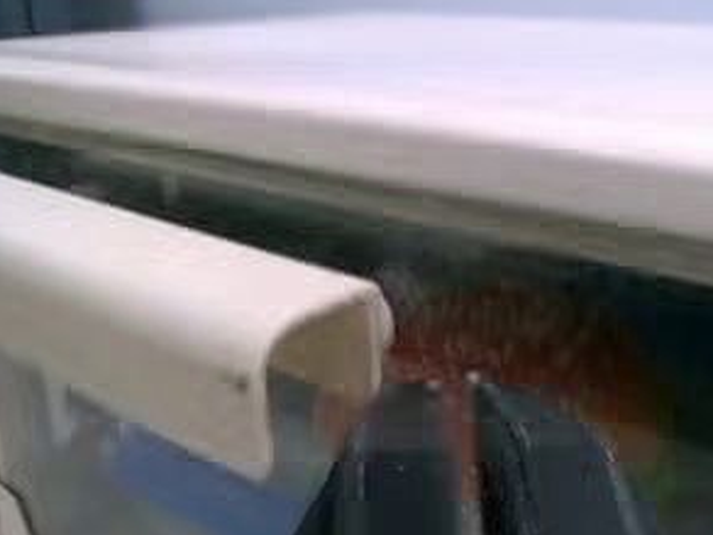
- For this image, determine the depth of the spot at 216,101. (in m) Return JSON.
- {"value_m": 0.197}
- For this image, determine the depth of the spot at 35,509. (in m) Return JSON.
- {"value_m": 0.295}
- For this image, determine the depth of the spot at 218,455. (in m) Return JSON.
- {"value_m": 0.145}
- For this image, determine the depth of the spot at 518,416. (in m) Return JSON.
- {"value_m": 0.085}
